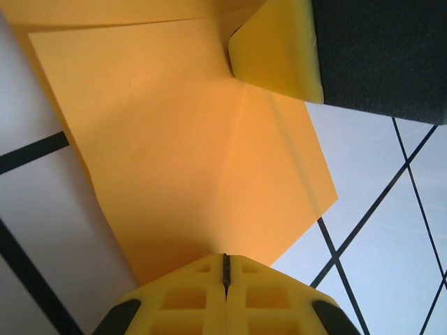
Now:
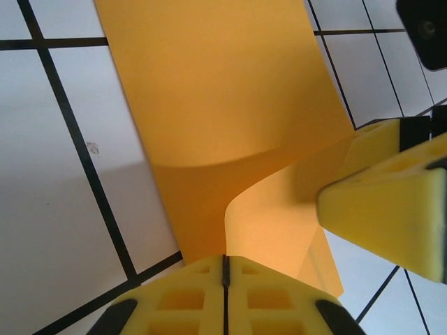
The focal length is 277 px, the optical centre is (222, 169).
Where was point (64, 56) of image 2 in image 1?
out of view
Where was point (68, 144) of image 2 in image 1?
out of view
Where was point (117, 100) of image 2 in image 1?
out of view
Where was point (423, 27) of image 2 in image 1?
out of view
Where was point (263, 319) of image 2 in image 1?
on the gripper
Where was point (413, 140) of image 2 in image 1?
out of view
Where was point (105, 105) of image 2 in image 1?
out of view
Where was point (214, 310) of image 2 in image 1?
on the gripper
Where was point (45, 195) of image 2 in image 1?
out of view
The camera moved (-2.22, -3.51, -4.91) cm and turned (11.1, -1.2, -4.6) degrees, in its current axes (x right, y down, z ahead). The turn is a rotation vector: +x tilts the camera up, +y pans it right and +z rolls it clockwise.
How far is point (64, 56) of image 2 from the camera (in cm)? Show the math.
In image 1: out of view, so can't triangulate
Depth by eye ≈ 11.0 cm
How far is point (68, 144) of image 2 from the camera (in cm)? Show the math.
In image 1: out of view, so can't triangulate
Depth by eye ≈ 10.5 cm
